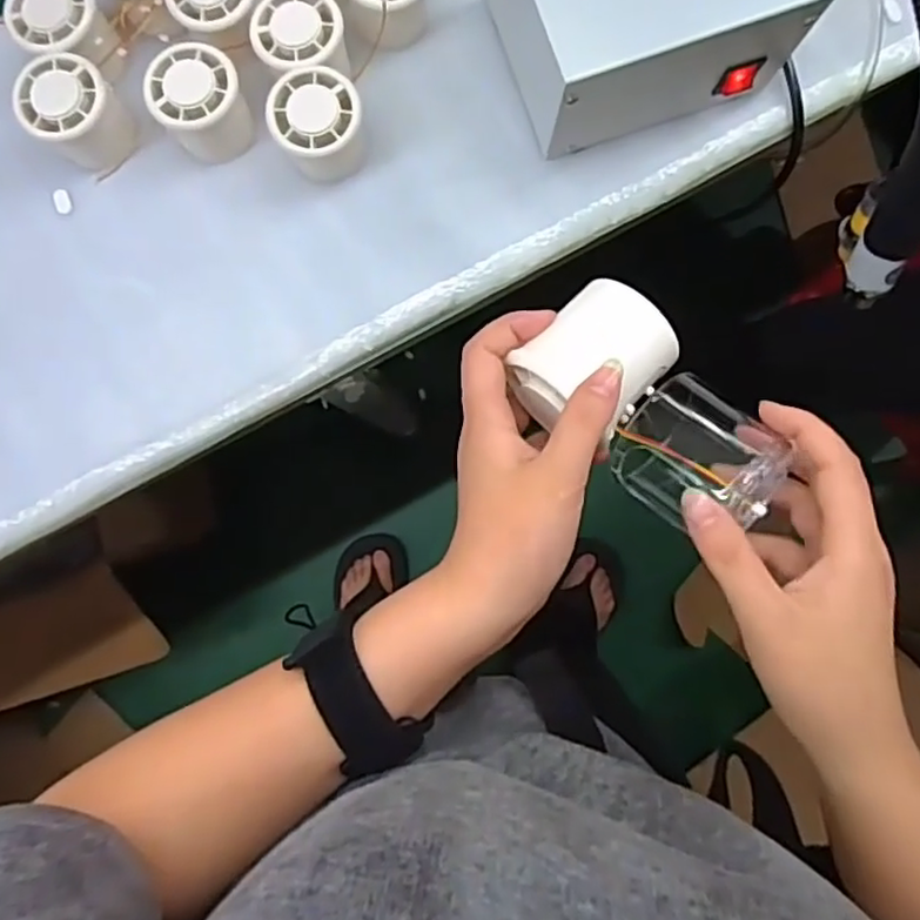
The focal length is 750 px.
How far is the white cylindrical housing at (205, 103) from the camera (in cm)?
48.2
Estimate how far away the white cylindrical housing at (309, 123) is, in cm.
47.8
